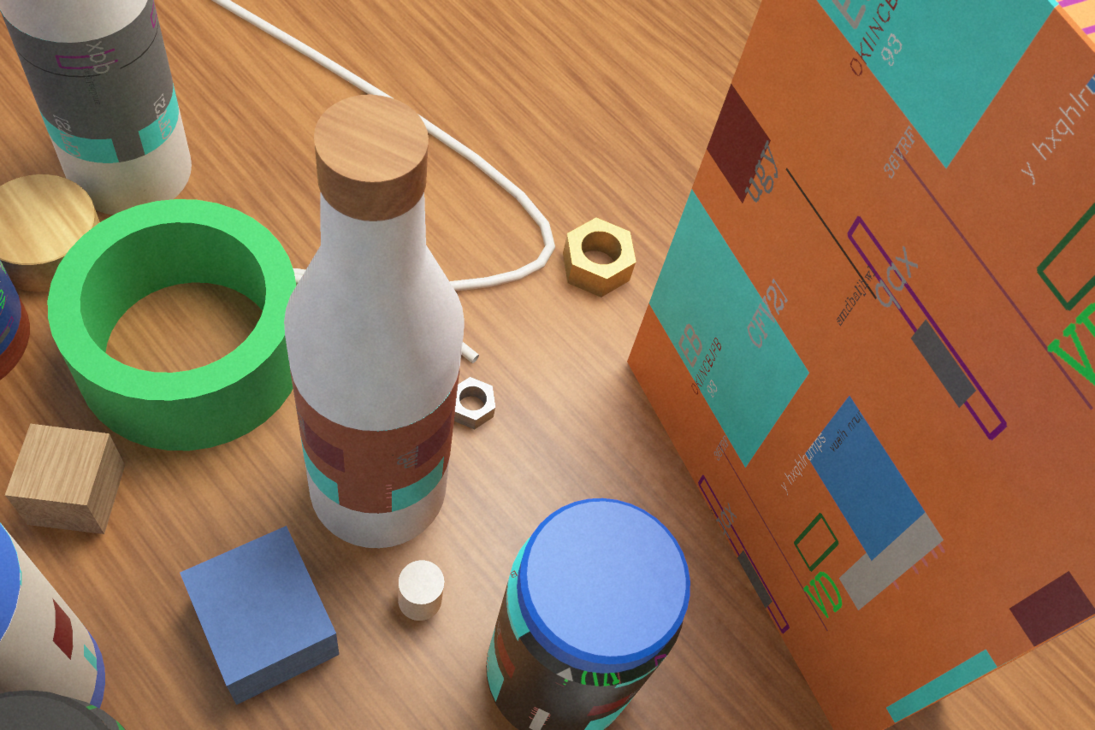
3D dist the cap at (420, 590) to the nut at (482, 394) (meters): 0.10
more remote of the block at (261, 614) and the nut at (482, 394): nut
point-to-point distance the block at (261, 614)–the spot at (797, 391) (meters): 0.22
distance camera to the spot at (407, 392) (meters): 0.36
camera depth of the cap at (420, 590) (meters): 0.45
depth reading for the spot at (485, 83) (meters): 0.62
